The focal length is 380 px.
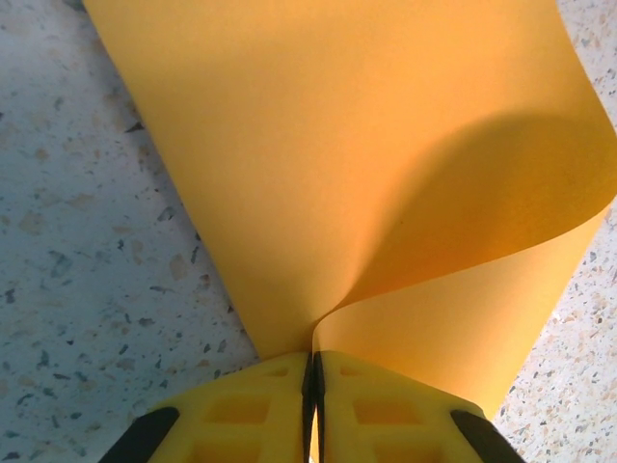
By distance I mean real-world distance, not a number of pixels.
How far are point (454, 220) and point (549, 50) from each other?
4.9 cm

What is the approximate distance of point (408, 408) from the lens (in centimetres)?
6.6

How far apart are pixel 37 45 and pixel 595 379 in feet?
0.61

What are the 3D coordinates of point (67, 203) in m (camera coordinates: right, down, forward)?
(-0.044, -0.005, 0.068)

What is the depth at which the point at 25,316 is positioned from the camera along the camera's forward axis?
0.230 feet

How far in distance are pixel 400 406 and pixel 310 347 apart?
2.8 centimetres

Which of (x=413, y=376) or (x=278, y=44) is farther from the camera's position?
(x=413, y=376)

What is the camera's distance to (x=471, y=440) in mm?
54

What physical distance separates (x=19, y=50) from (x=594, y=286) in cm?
16.1

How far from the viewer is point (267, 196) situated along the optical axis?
0.08m

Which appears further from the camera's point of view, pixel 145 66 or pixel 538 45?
pixel 538 45

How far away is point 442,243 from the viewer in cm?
9.6

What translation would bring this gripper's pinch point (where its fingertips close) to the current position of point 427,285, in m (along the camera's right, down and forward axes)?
(0.029, -0.020, 0.003)

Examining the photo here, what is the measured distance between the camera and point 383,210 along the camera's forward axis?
8.9cm

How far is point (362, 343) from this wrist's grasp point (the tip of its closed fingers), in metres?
0.01

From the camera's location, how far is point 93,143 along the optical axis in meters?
0.07

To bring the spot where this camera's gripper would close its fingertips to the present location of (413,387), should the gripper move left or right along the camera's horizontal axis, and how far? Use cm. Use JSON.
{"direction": "right", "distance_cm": 1.8}

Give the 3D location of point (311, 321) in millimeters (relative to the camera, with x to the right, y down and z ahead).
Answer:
(1, 21, 89)

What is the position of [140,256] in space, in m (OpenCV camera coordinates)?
(-0.033, 0.005, 0.074)

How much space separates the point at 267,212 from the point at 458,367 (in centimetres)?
6.9

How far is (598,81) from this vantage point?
0.336 feet

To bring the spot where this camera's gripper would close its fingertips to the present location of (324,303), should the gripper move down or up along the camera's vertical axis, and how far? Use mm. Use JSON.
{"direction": "up", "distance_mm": 17}

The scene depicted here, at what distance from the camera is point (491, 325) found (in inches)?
4.06

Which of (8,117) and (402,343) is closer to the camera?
(8,117)

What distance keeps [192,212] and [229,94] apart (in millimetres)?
24
